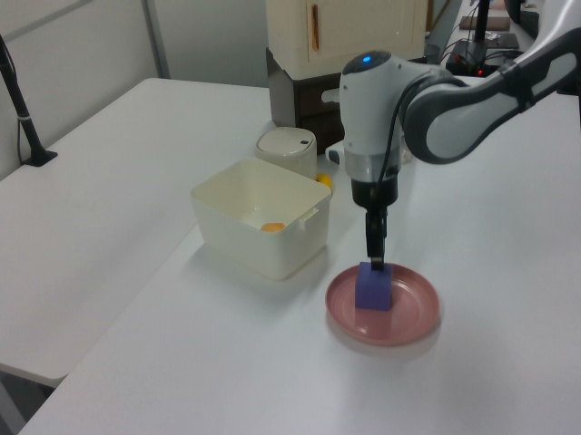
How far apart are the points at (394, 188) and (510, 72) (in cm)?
25.2
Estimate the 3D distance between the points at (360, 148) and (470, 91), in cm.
17.8
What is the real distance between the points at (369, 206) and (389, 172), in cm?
6.8
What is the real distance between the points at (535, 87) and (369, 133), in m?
0.225
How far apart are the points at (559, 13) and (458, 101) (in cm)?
17.3
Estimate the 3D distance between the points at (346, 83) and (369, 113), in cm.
5.4
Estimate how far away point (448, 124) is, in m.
0.702
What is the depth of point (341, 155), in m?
0.866
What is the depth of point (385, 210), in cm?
93.4
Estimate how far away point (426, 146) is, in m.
0.722
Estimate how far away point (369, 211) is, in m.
0.884
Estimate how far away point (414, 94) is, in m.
0.755
